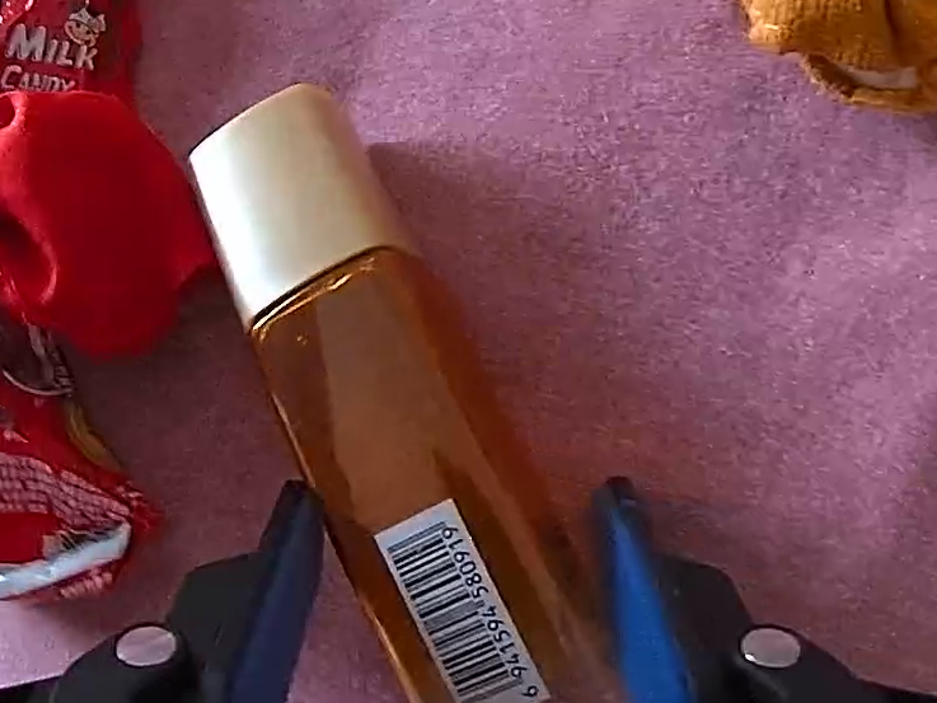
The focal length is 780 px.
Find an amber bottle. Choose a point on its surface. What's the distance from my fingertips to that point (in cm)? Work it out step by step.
Where the fingertips would meet: at (459, 520), depth ≈ 12.9 cm
Amber bottle: at (468, 577), depth ≈ 10.3 cm
Forward = object depth − fingertip depth = 10.3 − 12.9 = -2.6 cm
Right of the fingertips ≈ 0.1 cm
Down from the fingertips ≈ 0.1 cm
Total distance = √(forward² + right² + down²) = √((-2.6)² + 0.1² + 0.1²) = 2.6 cm
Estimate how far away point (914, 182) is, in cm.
12.1
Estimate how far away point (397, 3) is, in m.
0.15
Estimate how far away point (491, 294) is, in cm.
13.7
